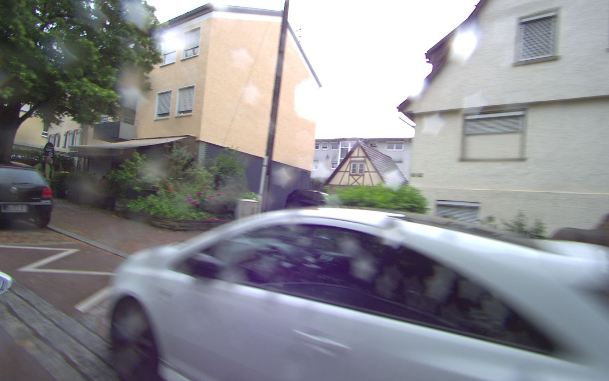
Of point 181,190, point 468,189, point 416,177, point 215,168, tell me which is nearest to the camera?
point 468,189

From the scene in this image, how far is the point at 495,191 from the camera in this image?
30.1 feet

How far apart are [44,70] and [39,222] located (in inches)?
163

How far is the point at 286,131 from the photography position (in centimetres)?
1991

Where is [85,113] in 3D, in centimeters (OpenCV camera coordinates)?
(-667, -249, 946)

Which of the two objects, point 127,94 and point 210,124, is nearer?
point 127,94

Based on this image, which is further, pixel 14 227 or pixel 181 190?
pixel 181 190

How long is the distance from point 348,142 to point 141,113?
2665 centimetres

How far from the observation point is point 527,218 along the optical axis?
847cm

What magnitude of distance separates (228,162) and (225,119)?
2.94 metres

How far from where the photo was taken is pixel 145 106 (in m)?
17.4

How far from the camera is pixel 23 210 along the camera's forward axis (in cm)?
677

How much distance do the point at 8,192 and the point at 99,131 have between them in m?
13.9

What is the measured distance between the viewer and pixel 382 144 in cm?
3838

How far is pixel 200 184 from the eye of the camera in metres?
12.1

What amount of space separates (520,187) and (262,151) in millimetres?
12876

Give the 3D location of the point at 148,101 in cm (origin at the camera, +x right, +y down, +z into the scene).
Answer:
(-873, -522, 1735)

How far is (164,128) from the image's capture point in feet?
53.2

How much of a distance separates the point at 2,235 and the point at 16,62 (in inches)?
183

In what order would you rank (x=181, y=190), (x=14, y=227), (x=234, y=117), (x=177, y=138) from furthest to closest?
(x=234, y=117) → (x=177, y=138) → (x=181, y=190) → (x=14, y=227)

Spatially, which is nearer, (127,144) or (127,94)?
(127,94)

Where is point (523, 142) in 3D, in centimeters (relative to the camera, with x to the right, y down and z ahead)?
(621, -156, 893)

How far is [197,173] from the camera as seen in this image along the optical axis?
40.7 feet
